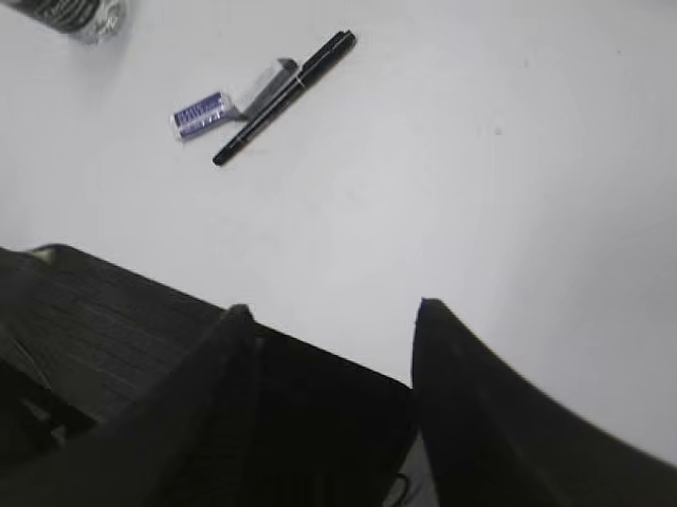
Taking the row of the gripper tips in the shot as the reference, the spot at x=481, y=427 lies below it.
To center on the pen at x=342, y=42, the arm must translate right.
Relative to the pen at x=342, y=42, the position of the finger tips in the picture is lower.
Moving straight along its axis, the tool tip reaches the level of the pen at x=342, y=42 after 28 centimeters.
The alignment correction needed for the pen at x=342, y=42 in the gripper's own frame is 1 centimeter to the right and 4 centimeters up.
